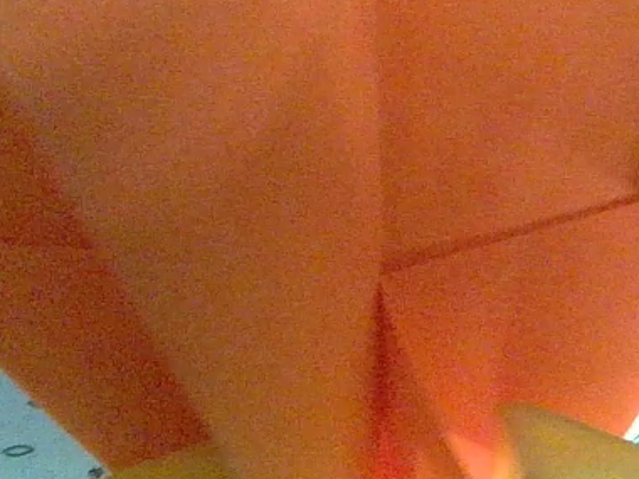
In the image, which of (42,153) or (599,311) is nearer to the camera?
(42,153)

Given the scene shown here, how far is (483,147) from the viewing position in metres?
0.095

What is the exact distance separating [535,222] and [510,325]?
1.6cm

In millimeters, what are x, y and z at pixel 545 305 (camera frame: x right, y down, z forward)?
(35, 10, 98)

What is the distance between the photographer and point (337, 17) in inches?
3.30

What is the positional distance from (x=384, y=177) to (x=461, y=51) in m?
0.021

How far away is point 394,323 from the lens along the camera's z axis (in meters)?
0.093

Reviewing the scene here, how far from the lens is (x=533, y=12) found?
0.092m

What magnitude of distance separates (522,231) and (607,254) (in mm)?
15

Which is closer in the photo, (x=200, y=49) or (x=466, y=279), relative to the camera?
(x=200, y=49)

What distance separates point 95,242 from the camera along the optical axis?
0.080 metres

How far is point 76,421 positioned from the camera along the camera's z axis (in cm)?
8.8

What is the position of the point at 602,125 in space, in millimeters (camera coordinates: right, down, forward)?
(43, -18, 95)

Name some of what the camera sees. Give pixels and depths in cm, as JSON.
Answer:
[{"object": "folded paper", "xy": [357, 47], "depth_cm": 8.7}]

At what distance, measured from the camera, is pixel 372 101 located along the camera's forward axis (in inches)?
3.56

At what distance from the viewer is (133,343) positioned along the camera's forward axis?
0.084 meters
